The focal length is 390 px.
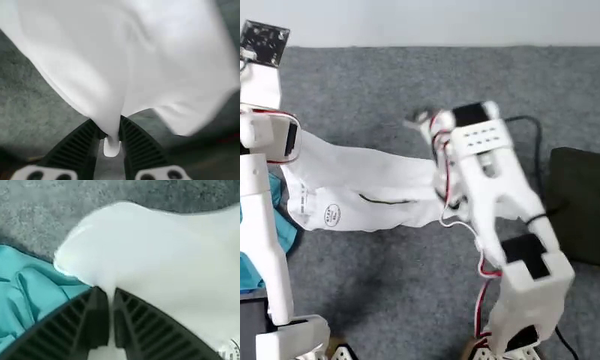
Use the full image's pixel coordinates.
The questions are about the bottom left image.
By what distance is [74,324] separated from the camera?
0.114 metres

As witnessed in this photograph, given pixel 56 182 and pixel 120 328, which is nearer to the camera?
pixel 120 328

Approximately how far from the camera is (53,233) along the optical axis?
31.7 cm

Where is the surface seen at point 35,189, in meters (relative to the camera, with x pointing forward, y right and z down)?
(0.323, -0.071, -0.067)

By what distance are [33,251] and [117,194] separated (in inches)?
3.28

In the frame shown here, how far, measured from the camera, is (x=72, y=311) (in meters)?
0.119

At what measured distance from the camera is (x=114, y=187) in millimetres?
310

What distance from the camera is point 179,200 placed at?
29.9cm

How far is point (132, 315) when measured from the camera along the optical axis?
0.117 meters

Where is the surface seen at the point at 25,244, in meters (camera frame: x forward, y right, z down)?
(0.321, -0.078, -0.021)

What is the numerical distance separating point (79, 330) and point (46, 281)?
0.615ft

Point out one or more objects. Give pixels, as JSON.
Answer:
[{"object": "white shirt", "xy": [236, 272]}]

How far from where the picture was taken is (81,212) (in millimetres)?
314

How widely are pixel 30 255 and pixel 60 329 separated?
8.61 inches

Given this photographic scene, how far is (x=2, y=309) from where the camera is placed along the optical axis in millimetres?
293

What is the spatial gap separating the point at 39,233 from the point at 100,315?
0.690 feet
